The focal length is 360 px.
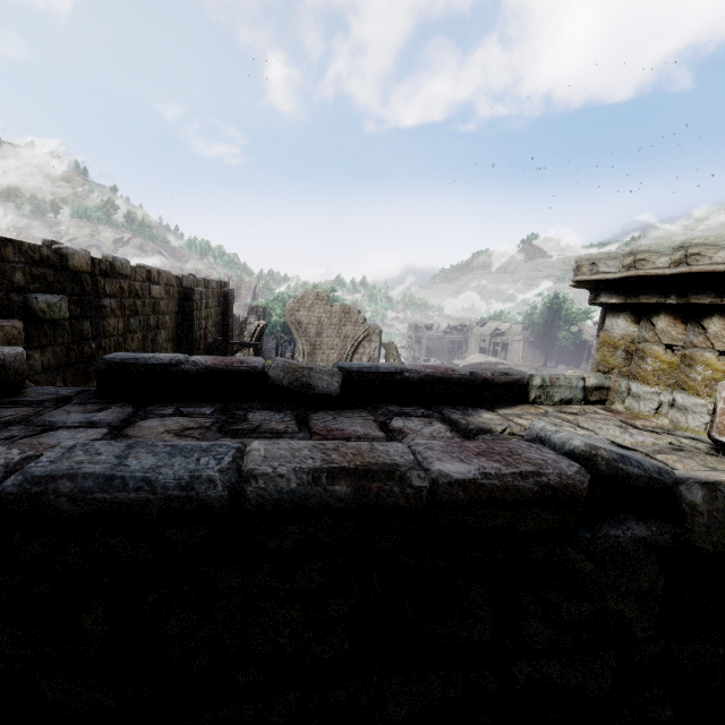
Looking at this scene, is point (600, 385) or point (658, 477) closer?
point (658, 477)

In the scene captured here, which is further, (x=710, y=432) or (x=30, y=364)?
(x=30, y=364)

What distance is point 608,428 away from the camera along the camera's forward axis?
262cm

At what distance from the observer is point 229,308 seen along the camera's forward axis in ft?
57.7

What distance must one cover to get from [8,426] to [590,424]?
3625 mm

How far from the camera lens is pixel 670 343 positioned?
2852 mm

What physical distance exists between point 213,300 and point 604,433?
15.8 m

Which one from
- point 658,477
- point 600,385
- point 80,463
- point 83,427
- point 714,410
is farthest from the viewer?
point 600,385

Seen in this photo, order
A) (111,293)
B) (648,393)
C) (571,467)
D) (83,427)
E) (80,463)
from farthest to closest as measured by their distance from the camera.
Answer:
(111,293) > (648,393) > (83,427) > (571,467) > (80,463)

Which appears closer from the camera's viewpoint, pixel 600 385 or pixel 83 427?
pixel 83 427

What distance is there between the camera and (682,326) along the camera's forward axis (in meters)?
2.80

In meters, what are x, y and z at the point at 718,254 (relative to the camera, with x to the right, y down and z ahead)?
(2.25, -0.68, 2.29)

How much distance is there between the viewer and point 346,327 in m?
23.0

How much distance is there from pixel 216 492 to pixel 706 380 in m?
3.26

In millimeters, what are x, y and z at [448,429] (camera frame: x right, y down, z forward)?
(550, 433, 2330)

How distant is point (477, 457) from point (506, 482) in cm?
12

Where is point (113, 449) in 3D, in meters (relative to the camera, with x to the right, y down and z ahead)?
(-0.75, 0.26, 1.09)

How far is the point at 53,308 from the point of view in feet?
19.0

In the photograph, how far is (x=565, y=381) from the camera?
127 inches

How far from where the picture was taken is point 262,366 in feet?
8.93

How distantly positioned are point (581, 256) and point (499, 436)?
2.12m

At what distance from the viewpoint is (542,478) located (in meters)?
1.17

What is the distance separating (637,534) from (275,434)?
167cm
